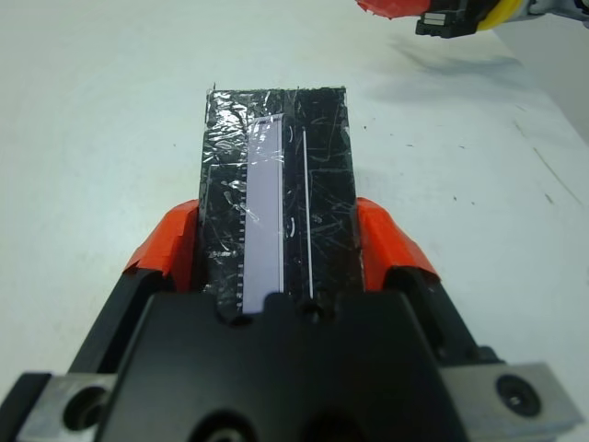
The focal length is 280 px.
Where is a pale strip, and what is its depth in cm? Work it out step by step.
Position in the image: (262, 211)
Edges: (246, 214), (282, 214)
Size in pixels = 282 - 246 = 36 px
Physical size: about 1.4 cm
Depth = focal length * physical size / size in pixels = 280 * 1.4 / 36 = 10.9 cm
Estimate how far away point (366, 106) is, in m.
0.199
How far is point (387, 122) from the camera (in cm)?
18.8
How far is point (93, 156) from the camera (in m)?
0.165
